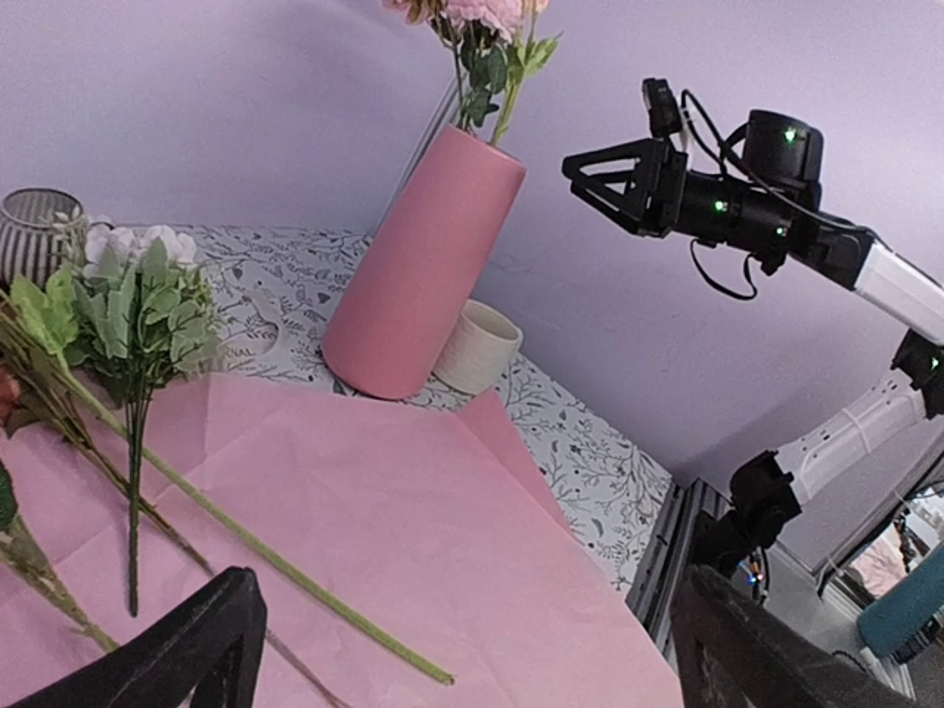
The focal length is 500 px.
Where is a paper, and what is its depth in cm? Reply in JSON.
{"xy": [381, 497], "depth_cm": 39.6}
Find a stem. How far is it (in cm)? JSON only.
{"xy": [103, 413], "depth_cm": 28.0}
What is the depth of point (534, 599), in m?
0.38
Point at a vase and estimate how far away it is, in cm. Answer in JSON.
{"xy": [391, 325], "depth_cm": 47.0}
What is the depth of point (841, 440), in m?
0.45
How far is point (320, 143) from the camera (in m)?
0.71
